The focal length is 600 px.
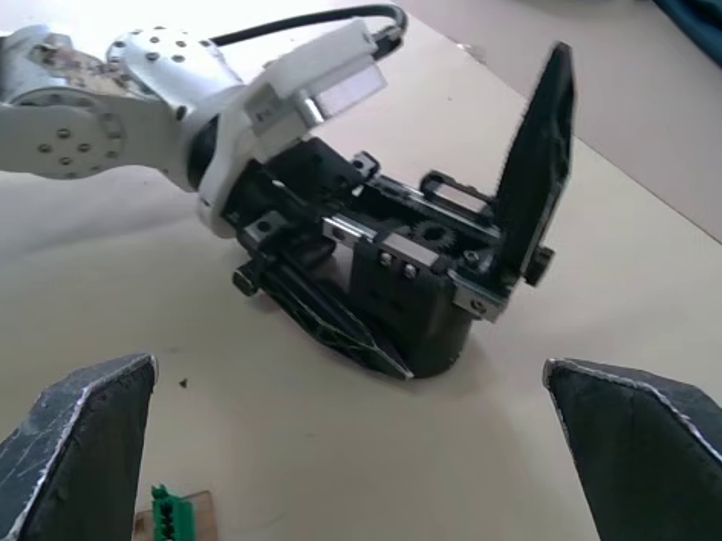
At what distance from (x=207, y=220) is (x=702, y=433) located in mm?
222

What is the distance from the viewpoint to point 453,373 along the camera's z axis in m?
0.260

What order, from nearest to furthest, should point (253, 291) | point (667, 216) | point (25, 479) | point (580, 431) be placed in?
point (25, 479) < point (580, 431) < point (253, 291) < point (667, 216)

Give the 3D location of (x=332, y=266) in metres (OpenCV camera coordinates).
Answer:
(-0.012, -0.001, 0.262)

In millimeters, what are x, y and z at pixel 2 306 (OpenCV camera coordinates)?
(-166, 16, 267)

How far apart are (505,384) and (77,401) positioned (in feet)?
0.695

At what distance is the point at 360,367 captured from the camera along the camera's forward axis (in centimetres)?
25.9

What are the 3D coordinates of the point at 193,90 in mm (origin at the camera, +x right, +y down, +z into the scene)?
(-72, -77, 259)

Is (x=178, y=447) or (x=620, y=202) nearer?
(x=178, y=447)

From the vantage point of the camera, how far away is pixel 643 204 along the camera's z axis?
1.145 ft

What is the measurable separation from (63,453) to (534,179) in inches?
5.84

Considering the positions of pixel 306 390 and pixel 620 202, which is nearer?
pixel 306 390

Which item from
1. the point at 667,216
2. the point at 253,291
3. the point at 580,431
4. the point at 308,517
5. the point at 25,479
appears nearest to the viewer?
the point at 25,479

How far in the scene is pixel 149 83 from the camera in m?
0.260

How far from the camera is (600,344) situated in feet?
0.901

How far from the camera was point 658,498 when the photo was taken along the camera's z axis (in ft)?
0.249

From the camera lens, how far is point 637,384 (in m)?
0.082

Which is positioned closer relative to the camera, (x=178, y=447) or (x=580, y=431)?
(x=580, y=431)

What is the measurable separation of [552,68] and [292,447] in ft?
0.519

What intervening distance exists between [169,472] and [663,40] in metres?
0.480

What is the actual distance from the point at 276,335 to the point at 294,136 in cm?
9.2

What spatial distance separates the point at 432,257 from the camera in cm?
22.1

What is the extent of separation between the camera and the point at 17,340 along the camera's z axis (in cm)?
25.5
